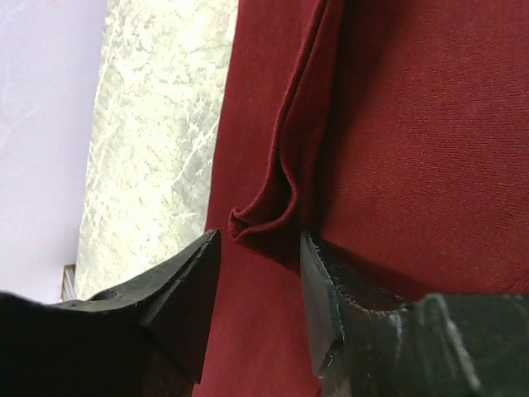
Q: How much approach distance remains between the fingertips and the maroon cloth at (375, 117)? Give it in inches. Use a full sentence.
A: The axial distance from the jaws to the maroon cloth is 0.6 in.
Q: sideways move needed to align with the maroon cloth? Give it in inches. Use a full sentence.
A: The sideways correction needed to align the end effector with the maroon cloth is 1.7 in to the right.
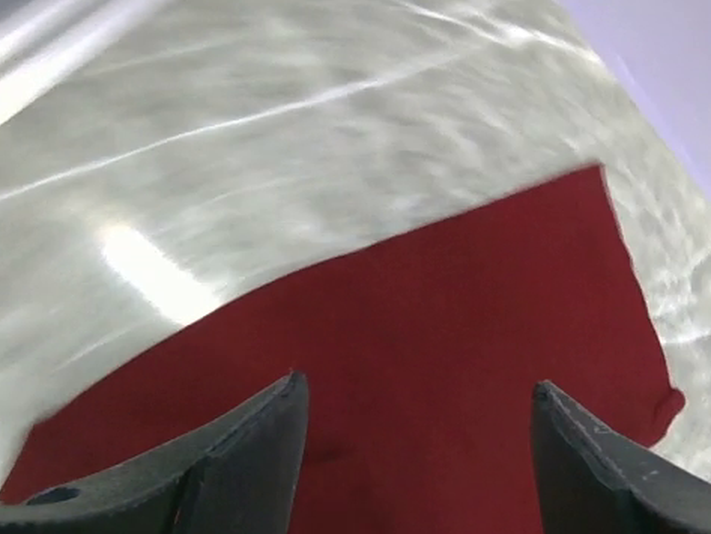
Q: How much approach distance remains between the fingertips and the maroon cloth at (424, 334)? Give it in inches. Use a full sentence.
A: The axial distance from the jaws to the maroon cloth is 5.0 in.
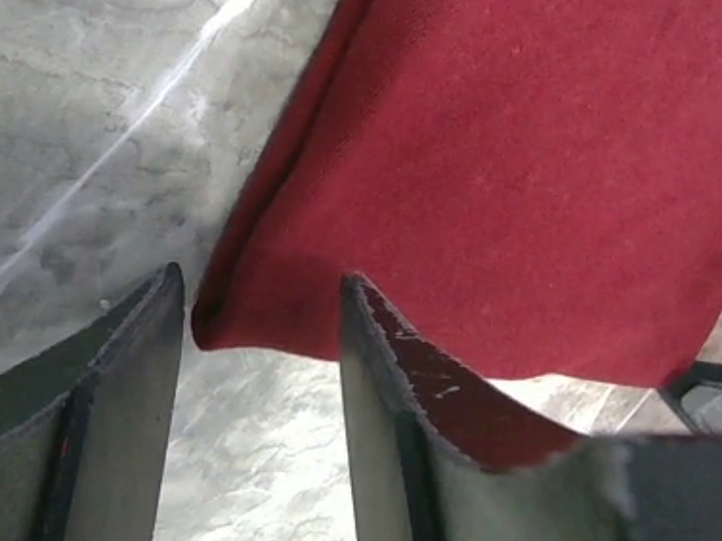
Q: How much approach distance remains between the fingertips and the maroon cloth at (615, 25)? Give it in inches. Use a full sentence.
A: The axial distance from the jaws to the maroon cloth is 3.1 in.
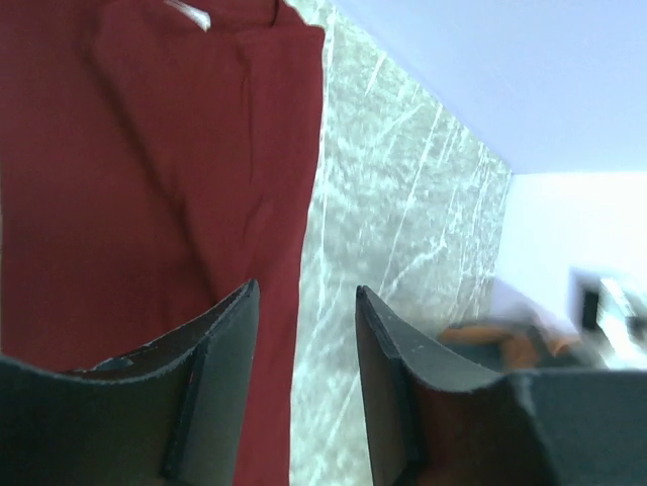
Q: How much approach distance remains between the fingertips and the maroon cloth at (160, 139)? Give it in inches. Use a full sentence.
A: The axial distance from the jaws to the maroon cloth is 6.2 in.
